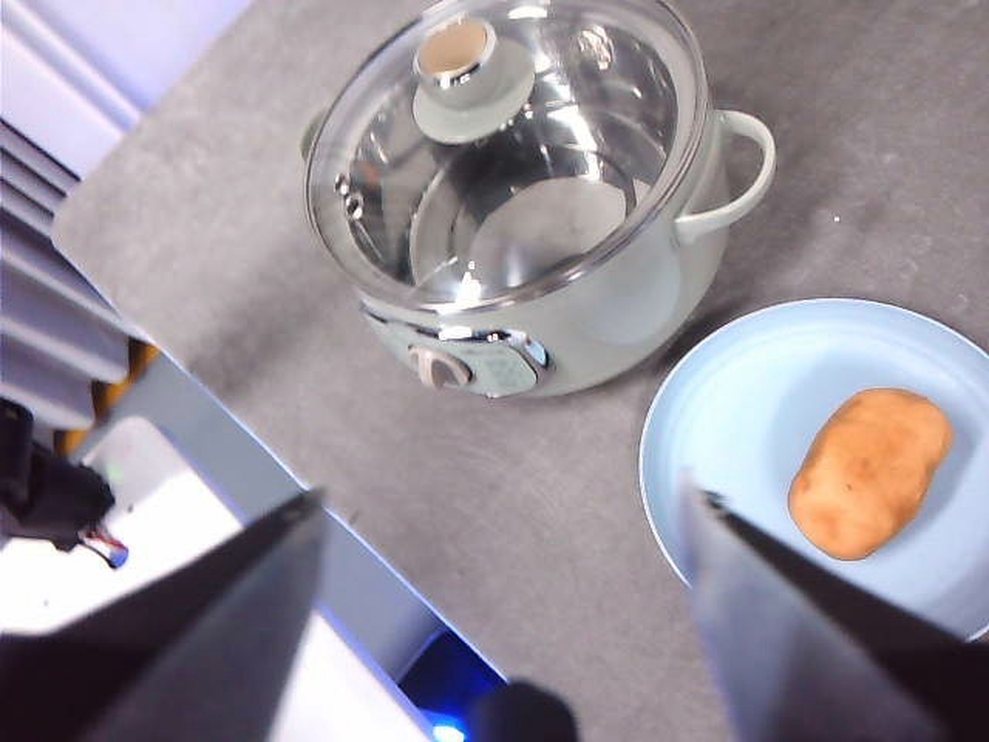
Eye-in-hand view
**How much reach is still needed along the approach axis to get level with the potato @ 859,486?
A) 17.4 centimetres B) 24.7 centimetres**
A

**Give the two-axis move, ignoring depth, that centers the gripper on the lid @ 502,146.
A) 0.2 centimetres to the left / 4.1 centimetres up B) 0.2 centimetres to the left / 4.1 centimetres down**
A

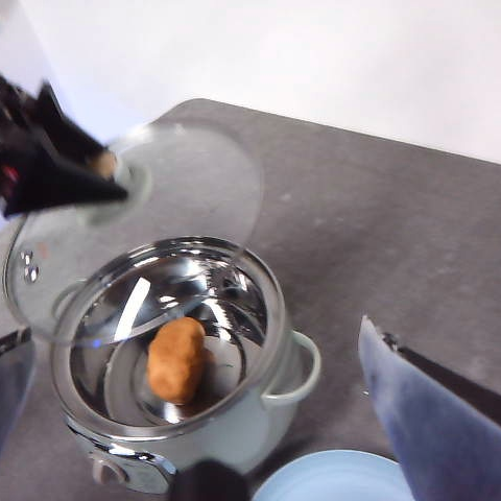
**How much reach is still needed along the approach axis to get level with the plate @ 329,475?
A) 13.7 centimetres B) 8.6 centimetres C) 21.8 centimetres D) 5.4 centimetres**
C

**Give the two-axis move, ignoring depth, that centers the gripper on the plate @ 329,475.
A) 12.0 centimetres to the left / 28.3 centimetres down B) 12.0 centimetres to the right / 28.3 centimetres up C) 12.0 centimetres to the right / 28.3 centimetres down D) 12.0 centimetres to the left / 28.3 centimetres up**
C

